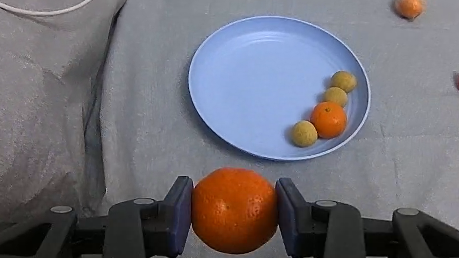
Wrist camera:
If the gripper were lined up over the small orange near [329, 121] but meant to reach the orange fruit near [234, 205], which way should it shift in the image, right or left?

left

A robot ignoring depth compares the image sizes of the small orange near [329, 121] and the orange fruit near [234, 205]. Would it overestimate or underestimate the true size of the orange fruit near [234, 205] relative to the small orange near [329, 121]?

overestimate

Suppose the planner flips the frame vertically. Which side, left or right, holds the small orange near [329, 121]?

right

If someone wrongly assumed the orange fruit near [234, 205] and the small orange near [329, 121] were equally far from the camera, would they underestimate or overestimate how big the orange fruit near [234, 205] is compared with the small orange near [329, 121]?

overestimate

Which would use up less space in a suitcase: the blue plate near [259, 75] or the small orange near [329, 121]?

the small orange

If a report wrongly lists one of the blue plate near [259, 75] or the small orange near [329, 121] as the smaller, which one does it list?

the blue plate

